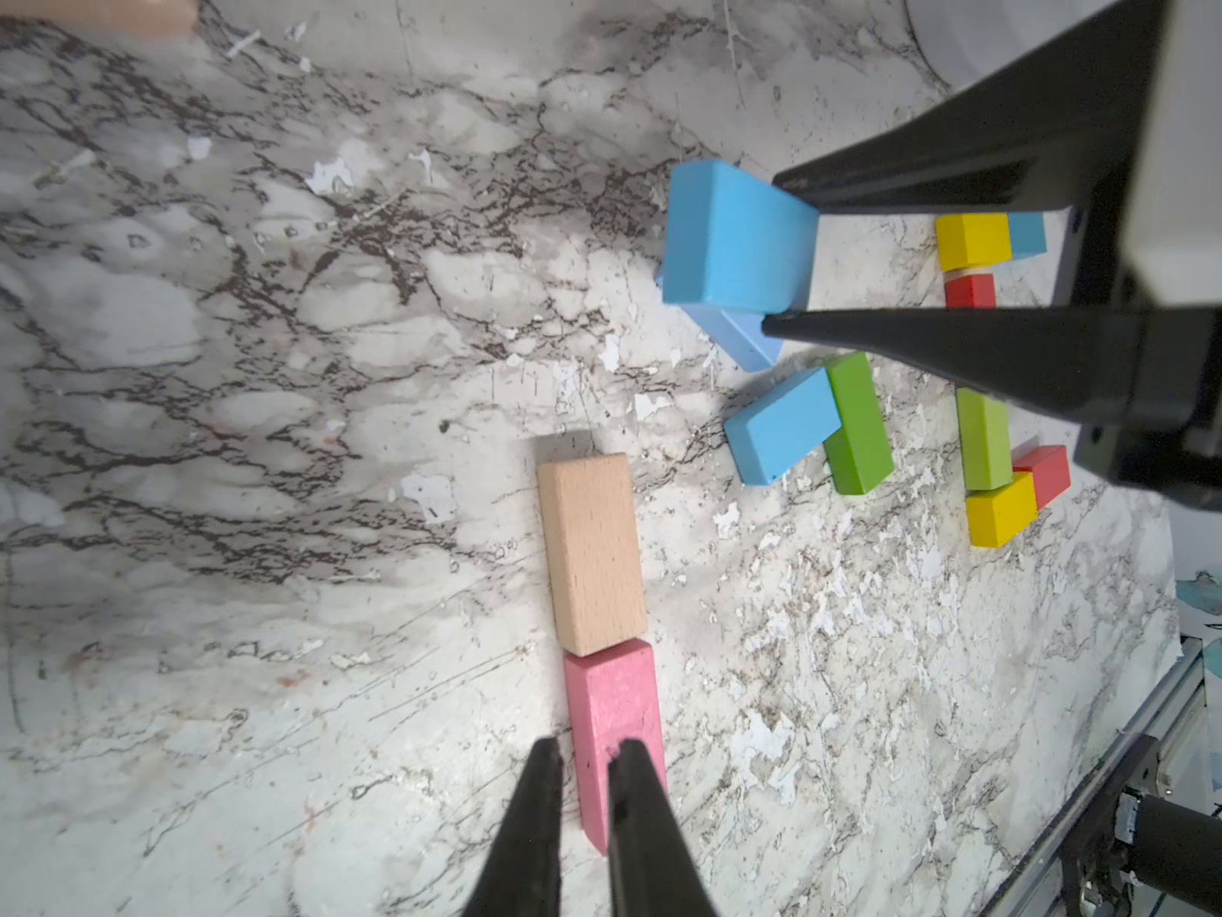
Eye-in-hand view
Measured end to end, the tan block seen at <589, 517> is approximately 2.4 in.
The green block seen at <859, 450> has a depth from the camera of 9.6 in.
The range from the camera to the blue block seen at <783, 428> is 8.6 in.
